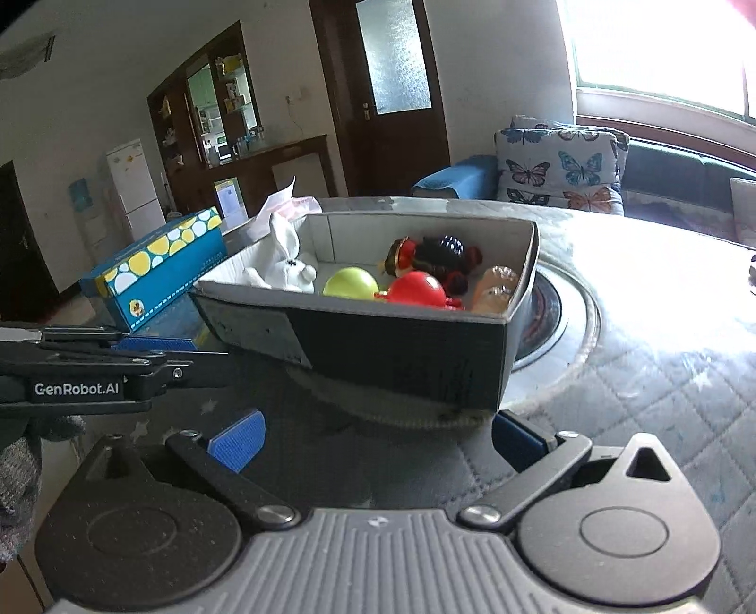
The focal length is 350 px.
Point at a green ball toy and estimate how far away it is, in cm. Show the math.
Pixel: (353, 282)
Opposite edges: (328, 279), (378, 286)
Apparent span = √((378 − 328)² + (286 − 279)²) = 50 px
Actual span ≈ 4.5 cm
Depth = focal length × actual span ÷ apparent span = 350 × 4.5 ÷ 50 = 31.5 cm
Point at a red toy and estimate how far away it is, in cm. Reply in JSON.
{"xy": [421, 288], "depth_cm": 27.2}
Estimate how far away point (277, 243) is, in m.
0.368
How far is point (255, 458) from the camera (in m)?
0.216
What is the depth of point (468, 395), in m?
0.215
